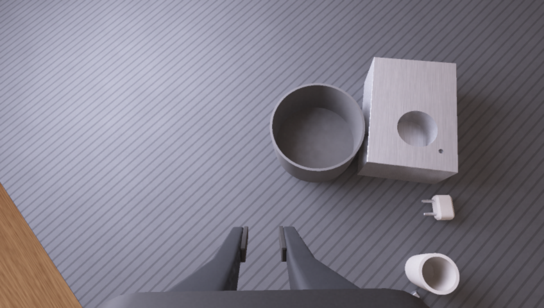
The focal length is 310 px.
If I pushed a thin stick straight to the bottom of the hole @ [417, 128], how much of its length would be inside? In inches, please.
1.5 in
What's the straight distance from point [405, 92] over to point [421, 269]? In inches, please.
9.4 in
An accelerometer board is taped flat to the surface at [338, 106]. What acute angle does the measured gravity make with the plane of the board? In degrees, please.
0°
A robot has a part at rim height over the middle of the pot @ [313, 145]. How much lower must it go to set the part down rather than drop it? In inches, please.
2.9 in
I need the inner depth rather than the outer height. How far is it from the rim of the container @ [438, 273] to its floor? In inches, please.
2.4 in
